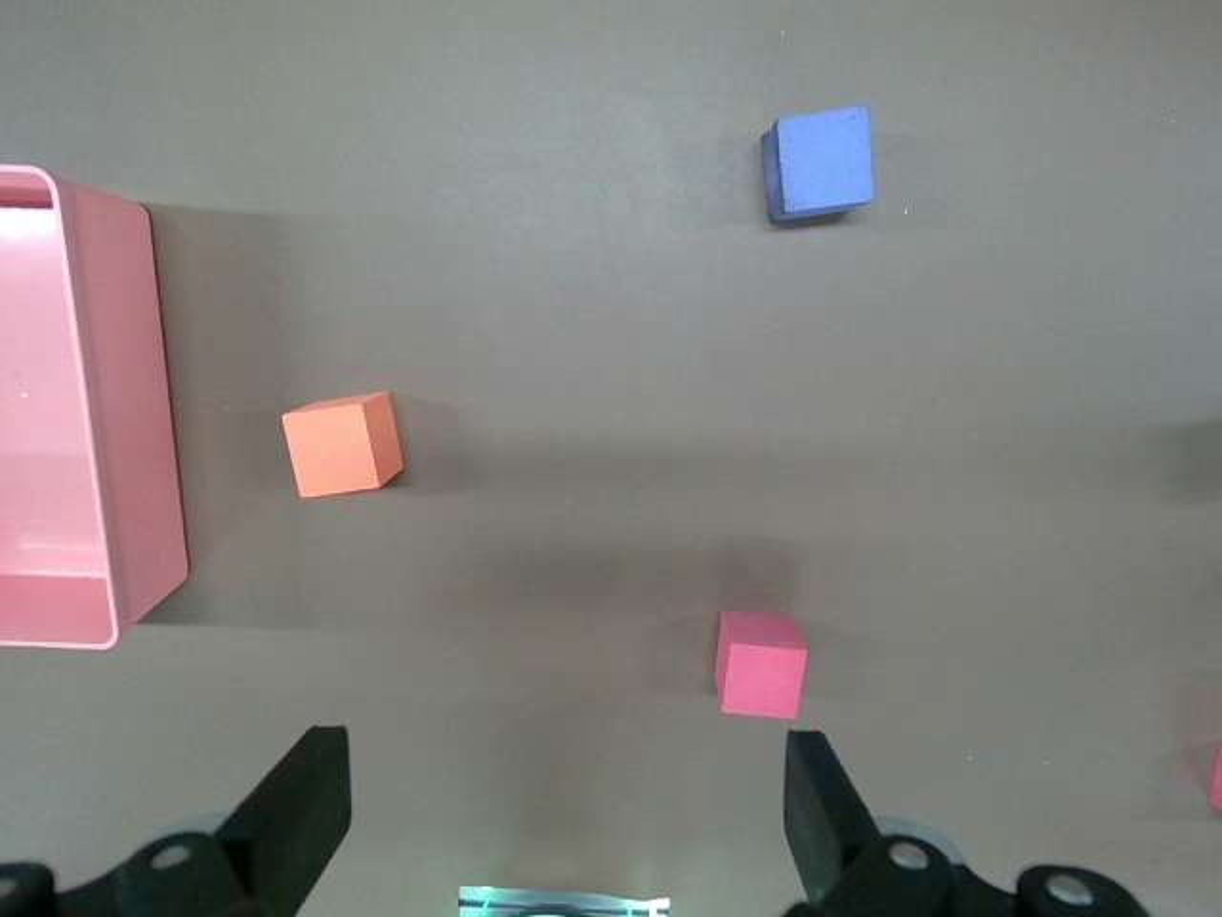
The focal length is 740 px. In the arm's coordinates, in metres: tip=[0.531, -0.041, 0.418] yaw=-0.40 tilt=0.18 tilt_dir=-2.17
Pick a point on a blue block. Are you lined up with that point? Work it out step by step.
Blue block: at (816, 153)
Going straight down, the gripper lands at: (622, 406)
Gap right in the picture ≈ 0.129 m
Gap up in the picture ≈ 0.173 m
Picture right, in the arm's axes = (cos(yaw), sin(yaw)) = (cos(-0.40), sin(-0.40)) = (0.921, -0.389)
Picture up, in the arm's axes = (-sin(yaw), cos(yaw)) = (0.389, 0.921)
Move = gap right · picture right + gap up · picture up = 0.129 · (0.921, -0.389) + 0.173 · (0.389, 0.921) = (0.186, 0.109) m
Goal = tip + move = (0.531, -0.041) + (0.186, 0.109) = (0.717, 0.068) m
Distance to move = √(0.186² + 0.109²) = 0.216 m
Lined up (within 0.02 m)? 0.216 ≥ 0.02, so no
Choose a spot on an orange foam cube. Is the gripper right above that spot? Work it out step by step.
Orange foam cube: at (346, 449)
Going straight down, the gripper lands at: (622, 406)
Gap right in the picture ≈ -0.193 m
Gap up in the picture ≈ -0.015 m
Picture right, in the arm's axes = (cos(yaw), sin(yaw)) = (cos(-0.40), sin(-0.40)) = (0.921, -0.389)
Picture up, in the arm's axes = (-sin(yaw), cos(yaw)) = (0.389, 0.921)
Move = gap right · picture right + gap up · picture up = -0.193 · (0.921, -0.389) + (-0.015) · (0.389, 0.921) = (-0.184, 0.061) m
Goal = tip + move = (0.531, -0.041) + (-0.184, 0.061) = (0.347, 0.020) m
Distance to move = √((-0.184)² + 0.061²) = 0.194 m
Lined up (within 0.02 m)? 0.194 ≥ 0.02, so no
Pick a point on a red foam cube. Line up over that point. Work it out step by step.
Red foam cube: at (760, 648)
Going straight down, the gripper lands at: (622, 406)
Gap right in the picture ≈ 0.102 m
Gap up in the picture ≈ -0.175 m
Picture right, in the arm's axes = (cos(yaw), sin(yaw)) = (cos(-0.40), sin(-0.40)) = (0.921, -0.389)
Picture up, in the arm's axes = (-sin(yaw), cos(yaw)) = (0.389, 0.921)
Move = gap right · picture right + gap up · picture up = 0.102 · (0.921, -0.389) + (-0.175) · (0.389, 0.921) = (0.026, -0.201) m
Goal = tip + move = (0.531, -0.041) + (0.026, -0.201) = (0.557, -0.242) m
Distance to move = √(0.026² + (-0.201)²) = 0.203 m
Lined up before the move (within 0.02 m)? 0.203 ≥ 0.02, so no
